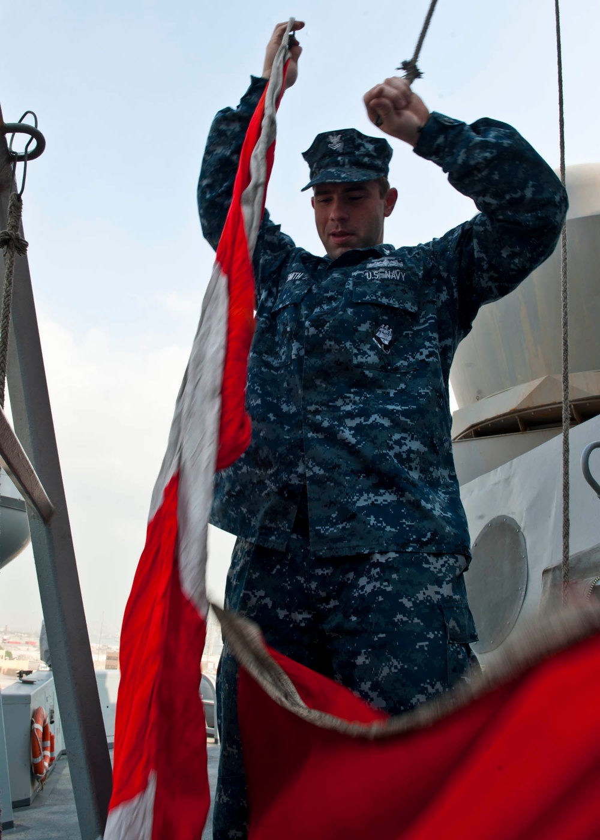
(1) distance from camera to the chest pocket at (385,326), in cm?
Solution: 226.0 centimeters
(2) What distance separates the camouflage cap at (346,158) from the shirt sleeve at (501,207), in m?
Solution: 0.410 meters
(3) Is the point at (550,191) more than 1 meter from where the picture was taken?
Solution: yes
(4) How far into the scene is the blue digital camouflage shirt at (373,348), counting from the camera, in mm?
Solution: 2233 millimeters
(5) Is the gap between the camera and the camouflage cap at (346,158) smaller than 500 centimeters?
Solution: yes
